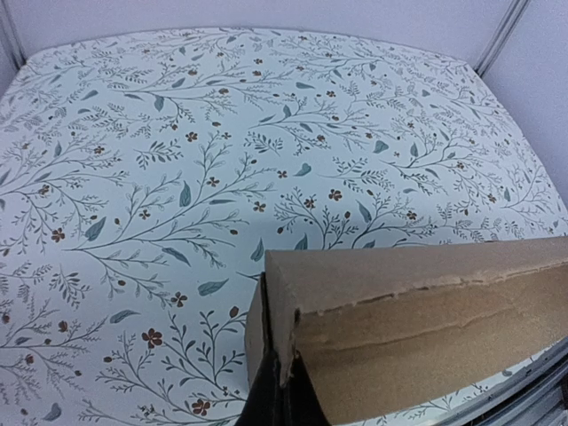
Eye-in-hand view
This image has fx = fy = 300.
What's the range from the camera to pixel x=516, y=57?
Looks like 56.2 cm.
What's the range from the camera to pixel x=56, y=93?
Looks like 39.2 cm.
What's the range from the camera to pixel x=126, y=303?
Looks like 25.8 cm.
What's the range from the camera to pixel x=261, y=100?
Looks like 43.1 cm.
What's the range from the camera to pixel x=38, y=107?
Looks like 37.1 cm.
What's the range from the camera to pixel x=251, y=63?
Looks like 48.1 cm.
